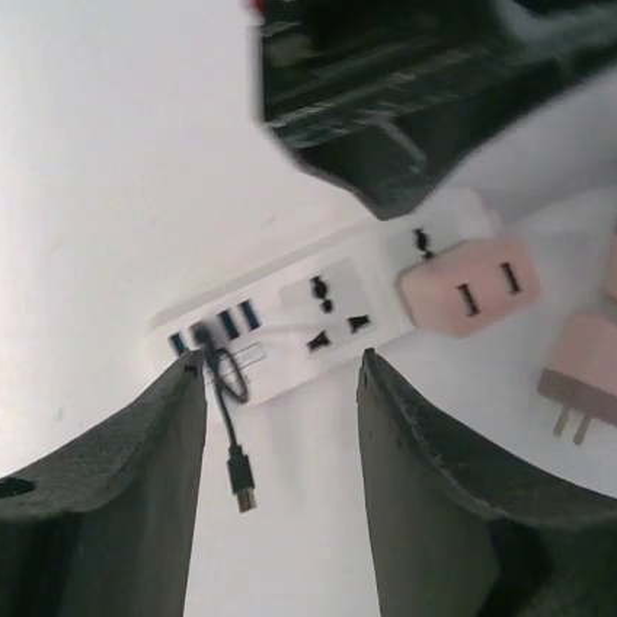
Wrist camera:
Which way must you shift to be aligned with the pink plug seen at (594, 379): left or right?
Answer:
Right
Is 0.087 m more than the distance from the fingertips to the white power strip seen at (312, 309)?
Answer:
No
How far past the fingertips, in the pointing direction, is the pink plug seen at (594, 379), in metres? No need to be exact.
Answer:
0.07 m
